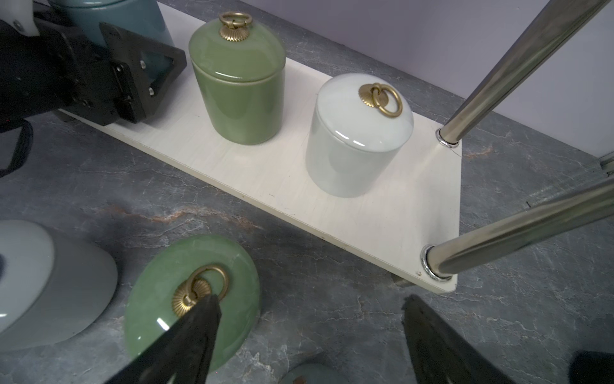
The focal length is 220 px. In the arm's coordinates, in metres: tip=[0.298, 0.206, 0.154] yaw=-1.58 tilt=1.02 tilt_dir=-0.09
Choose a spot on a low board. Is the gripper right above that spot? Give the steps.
Low board: at (299, 186)
Spot straight below the gripper: (290, 320)
Error right in the picture ≈ -0.002 m
Error up in the picture ≈ 0.105 m
Picture right, in the arm's axes = (cos(yaw), sin(yaw)) = (cos(-1.58), sin(-1.58)) = (-0.009, -1.000)
Picture up, in the arm's axes = (-sin(yaw), cos(yaw)) = (1.000, -0.009)
Move = error right * picture right + error up * picture up = -0.002 * (-0.009, -1.000) + 0.105 * (1.000, -0.009) = (0.105, 0.001) m
Goal = tip + move = (0.298, 0.206) + (0.105, 0.001) = (0.403, 0.207) m
Length of the move = sqrt(0.105^2 + 0.001^2) = 0.105 m
Lined up (within 0.02 m)? 0.105 >= 0.02, so no
